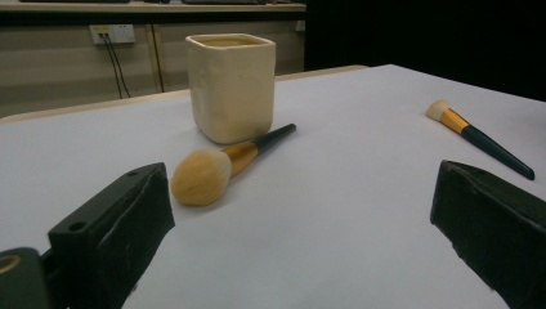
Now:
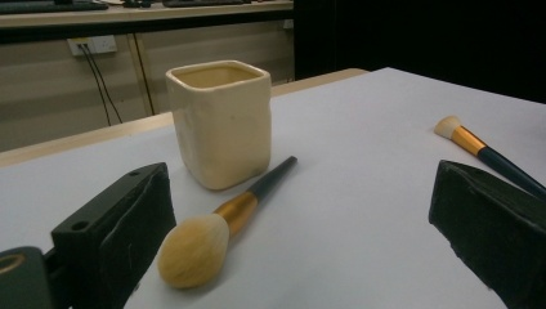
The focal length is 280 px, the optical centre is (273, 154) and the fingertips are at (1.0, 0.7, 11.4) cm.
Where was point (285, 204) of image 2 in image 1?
[282, 160]
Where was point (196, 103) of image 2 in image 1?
[210, 61]
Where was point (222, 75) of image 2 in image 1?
[234, 43]
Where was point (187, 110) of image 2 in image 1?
[202, 70]
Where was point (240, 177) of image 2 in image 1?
[243, 133]
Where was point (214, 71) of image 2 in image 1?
[227, 41]
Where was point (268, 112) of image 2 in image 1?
[272, 78]
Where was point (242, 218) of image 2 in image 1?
[244, 161]
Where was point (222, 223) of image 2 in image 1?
[226, 157]
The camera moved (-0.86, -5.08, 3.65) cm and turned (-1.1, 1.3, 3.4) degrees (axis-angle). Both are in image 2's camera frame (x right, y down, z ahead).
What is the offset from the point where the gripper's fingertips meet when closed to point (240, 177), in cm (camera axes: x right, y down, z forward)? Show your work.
In image 1: (243, 133)
Lens distortion: small
Without the rotation = (243, 133) rotated by (1.1, -1.3, -3.4) degrees = (235, 130)
Shift in y = 130 - 177 = -47 px
Pixels from centre = 130 - 154 = -24 px
Depth = (focal length × move down - pixels from centre × move ahead) / shift = (280 × (-5.08) - (-24) × 3.65) / (-47) = (-1422.4 - (-87.6)) / (-47) = -1334.8 / (-47) = 28.4 cm
Right of the camera = (x - centre x) × depth / focal length = (240 - 273) × 28.4 / 280 = -3.3 cm
Down from the camera = (y - centre y) × depth / focal length = (177 - 154) × 28.4 / 280 = 2.3 cm
From the fingertips = (right, down, depth) - fingertips = (-3.3, 2.3, 28.4) - (1.0, 0.7, 11.4) = (-4.3, 1.6, 17.0) cm
Would closing now pinch that exact spot? no
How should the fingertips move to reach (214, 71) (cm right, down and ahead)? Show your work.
In image 1: (227, 41)
Lens distortion: small
Without the rotation = (227, 41) rotated by (1.1, -1.3, -3.4) degrees = (213, 37)
Shift in y = 37 - 71 = -34 px
Pixels from centre = 37 - 154 = -117 px
Depth = (focal length × move down - pixels from centre × move ahead) / shift = (280 × (-5.08) - (-117) × 3.65) / (-34) = (-1422.4 - (-427.05)) / (-34) = -995.35 / (-34) = 29.3 cm
Right of the camera = (x - centre x) × depth / focal length = (214 - 273) × 29.3 / 280 = -6.2 cm
Down from the camera = (y - centre y) × depth / focal length = (71 - 154) × 29.3 / 280 = -8.7 cm
From the fingertips = (right, down, depth) - fingertips = (-6.2, -8.7, 29.3) - (1.0, 0.7, 11.4) = (-7.2, -9.4, 17.9) cm
Would closing now pinch that exact spot? no
